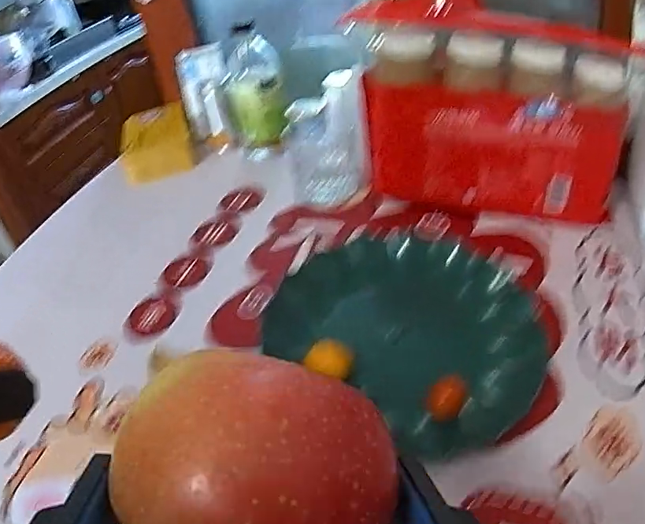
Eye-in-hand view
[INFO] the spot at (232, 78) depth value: 0.631 m.
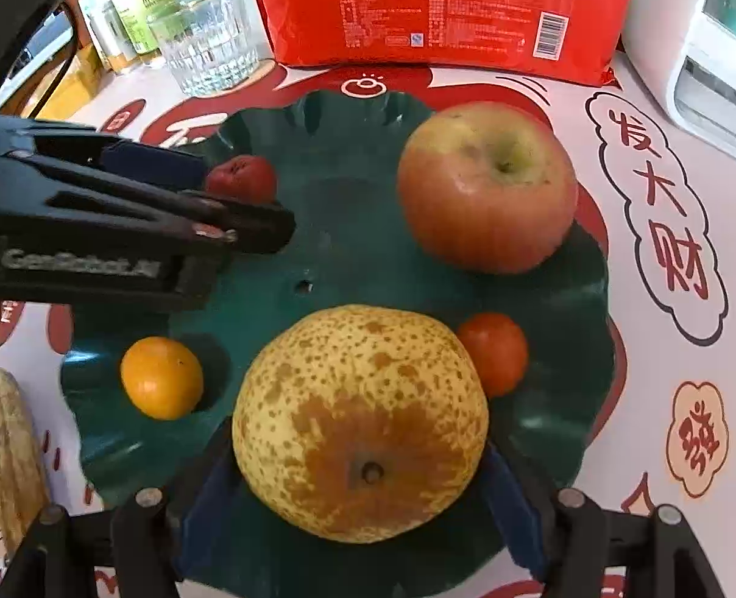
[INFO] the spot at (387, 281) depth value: 0.154 m.
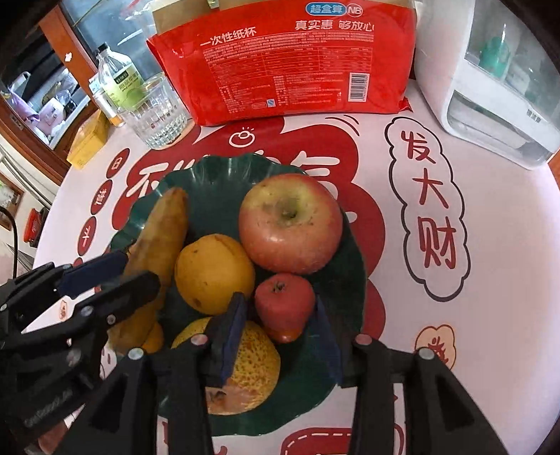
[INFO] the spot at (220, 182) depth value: 0.195 m.
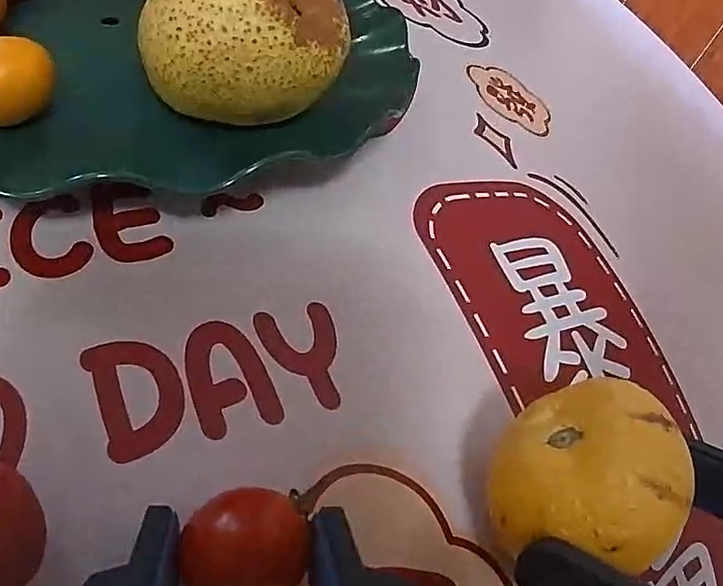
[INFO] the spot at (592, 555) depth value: 0.109 m.
